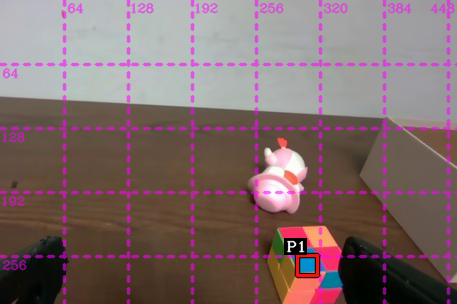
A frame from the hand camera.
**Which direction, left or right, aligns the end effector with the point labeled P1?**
To grasp the point labeled P1, the jaws have to slide right.

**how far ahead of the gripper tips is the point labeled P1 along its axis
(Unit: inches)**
The gripper's remaining advance to be level with the point labeled P1 is 4.0 inches.

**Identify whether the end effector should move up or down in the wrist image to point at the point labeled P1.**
In the wrist camera frame, the gripper points at the point labeled P1 by going down.

